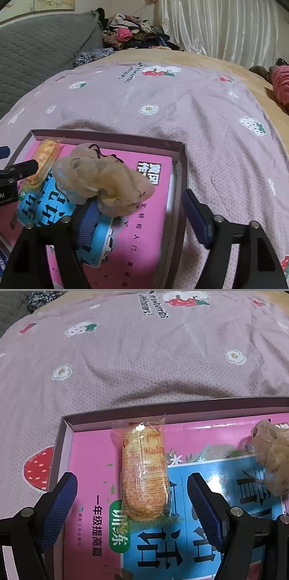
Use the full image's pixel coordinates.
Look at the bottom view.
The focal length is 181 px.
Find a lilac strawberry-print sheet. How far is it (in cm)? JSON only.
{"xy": [137, 358], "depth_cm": 24.7}
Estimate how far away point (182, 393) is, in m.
0.206
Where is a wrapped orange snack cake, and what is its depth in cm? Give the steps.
Pixel: (144, 472)
Edges: (121, 470), (166, 469)
Size in the image = √((166 − 121)² + (470 − 469)²) = 45 px
Actual size ≈ 3.8 cm
Distance from the camera = focal length × actual size ÷ size in the image = 181 × 3.8 ÷ 45 = 15.3 cm
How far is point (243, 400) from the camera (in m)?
0.169
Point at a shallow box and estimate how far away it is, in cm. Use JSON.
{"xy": [181, 404], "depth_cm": 17.7}
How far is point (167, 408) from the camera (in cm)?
18.0
